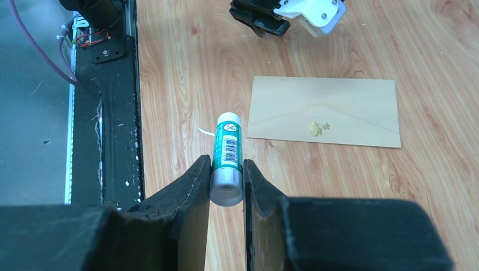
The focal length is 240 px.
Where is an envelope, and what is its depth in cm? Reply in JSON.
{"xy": [321, 110], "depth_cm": 37.4}
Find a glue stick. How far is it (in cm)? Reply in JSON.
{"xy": [226, 176], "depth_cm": 13.0}
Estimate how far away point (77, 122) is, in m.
0.43
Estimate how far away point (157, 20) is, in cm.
48.6
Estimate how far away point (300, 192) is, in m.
0.34
